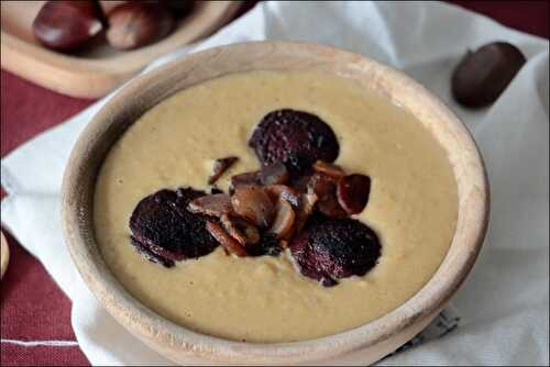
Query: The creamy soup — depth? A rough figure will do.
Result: roughly 45 cm
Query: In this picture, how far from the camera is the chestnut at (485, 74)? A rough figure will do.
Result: roughly 55 cm
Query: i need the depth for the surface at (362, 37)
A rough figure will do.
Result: roughly 57 cm
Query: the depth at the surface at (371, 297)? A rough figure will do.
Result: roughly 44 cm
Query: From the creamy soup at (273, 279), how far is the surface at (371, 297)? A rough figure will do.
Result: roughly 3 cm
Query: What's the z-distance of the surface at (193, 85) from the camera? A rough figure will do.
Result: roughly 50 cm
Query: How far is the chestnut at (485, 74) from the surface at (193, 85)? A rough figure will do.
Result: roughly 13 cm
